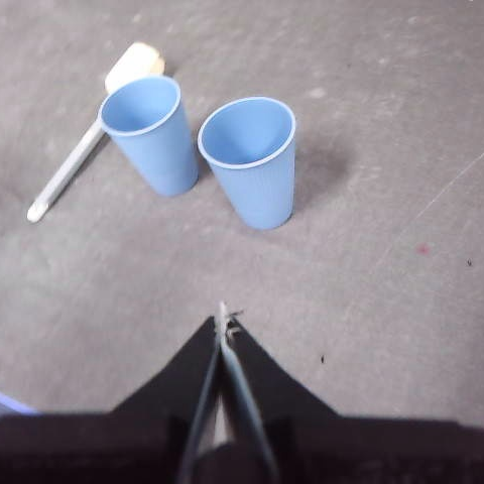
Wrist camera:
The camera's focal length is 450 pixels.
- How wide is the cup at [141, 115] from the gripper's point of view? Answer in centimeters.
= 7.1
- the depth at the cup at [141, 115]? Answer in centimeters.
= 48.1
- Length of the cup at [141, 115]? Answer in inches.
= 4.7
